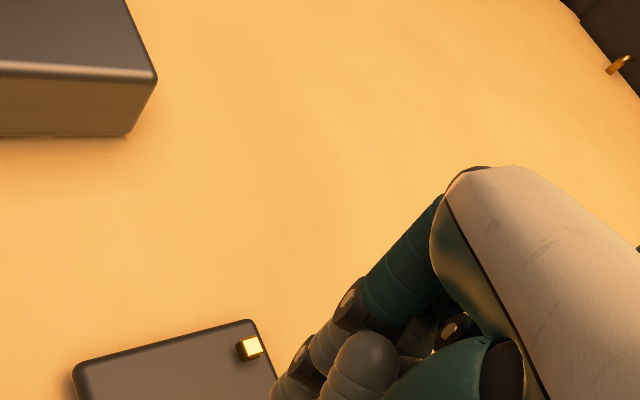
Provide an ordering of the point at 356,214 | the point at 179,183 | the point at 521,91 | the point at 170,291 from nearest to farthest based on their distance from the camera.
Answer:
the point at 170,291, the point at 179,183, the point at 356,214, the point at 521,91

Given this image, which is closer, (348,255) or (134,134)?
(134,134)

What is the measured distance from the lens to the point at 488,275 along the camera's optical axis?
0.108 m

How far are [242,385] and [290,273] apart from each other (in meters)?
0.103

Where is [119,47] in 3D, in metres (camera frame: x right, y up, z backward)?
(-0.122, 0.093, -0.365)

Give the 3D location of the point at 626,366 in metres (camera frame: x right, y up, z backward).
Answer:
(0.039, -0.021, -0.076)

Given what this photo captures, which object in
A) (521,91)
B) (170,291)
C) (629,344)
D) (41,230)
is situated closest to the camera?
(629,344)

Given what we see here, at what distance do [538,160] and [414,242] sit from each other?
2.162 feet

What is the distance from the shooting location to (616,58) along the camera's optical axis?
1208 mm

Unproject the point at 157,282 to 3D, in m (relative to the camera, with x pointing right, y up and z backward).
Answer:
(-0.097, -0.049, -0.358)

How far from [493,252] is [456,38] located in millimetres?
778

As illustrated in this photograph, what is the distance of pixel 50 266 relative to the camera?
1.073 ft

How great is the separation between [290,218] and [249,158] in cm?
5.8

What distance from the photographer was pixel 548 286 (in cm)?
9.5

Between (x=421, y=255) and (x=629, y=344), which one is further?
(x=421, y=255)

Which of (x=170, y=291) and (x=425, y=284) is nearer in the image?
(x=425, y=284)

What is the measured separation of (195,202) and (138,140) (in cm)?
5.8

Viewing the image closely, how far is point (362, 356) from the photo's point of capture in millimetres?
146

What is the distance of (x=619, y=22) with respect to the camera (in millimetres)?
1199

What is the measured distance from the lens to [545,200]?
0.118 metres

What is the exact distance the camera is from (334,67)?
2.003ft

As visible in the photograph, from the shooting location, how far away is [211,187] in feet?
1.393

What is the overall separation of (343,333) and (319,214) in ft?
1.015
